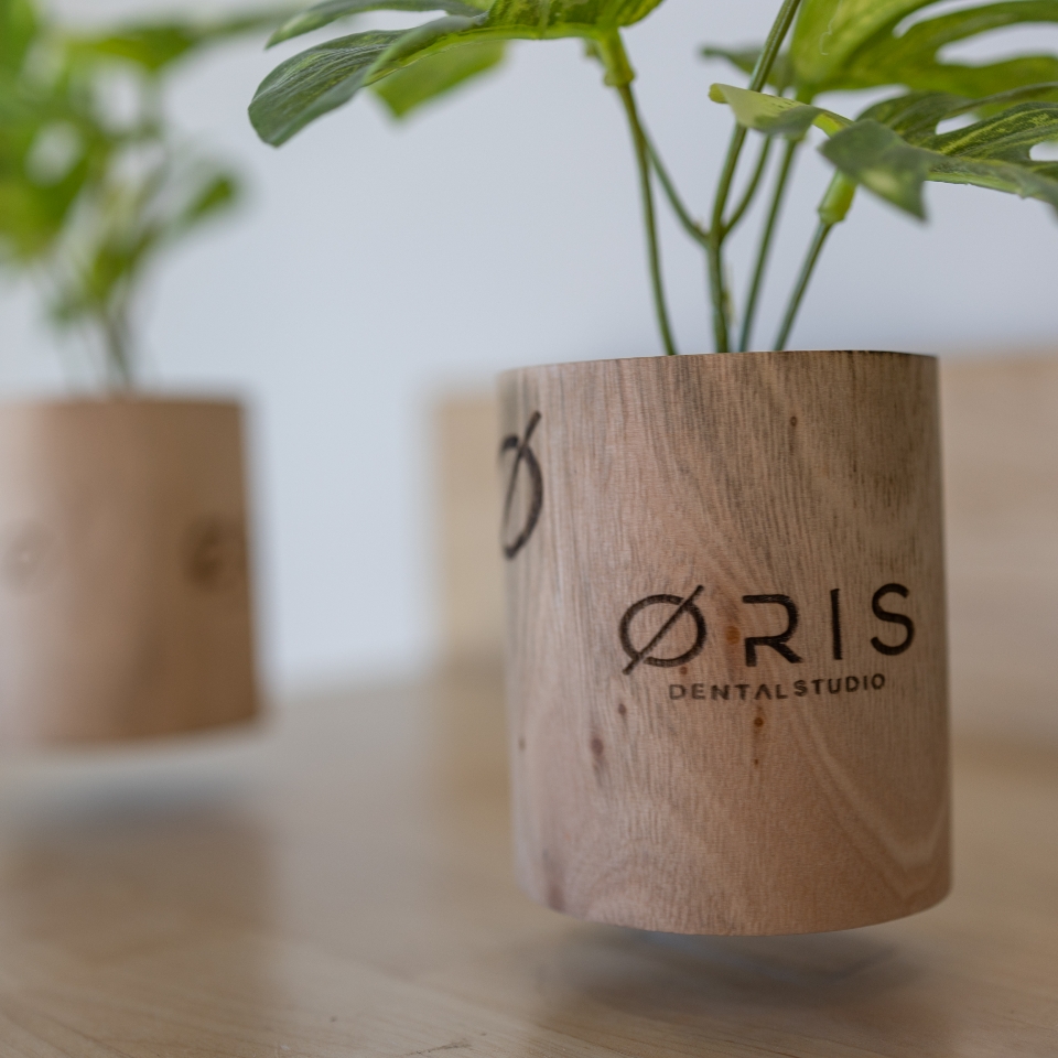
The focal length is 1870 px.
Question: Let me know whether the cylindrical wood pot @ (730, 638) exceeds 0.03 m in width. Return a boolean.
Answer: True

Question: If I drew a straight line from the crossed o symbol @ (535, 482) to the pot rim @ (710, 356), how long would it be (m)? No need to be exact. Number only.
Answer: 0.04

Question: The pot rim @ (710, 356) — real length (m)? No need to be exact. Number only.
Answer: 0.08

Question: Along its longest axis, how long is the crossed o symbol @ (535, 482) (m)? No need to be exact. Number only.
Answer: 0.03

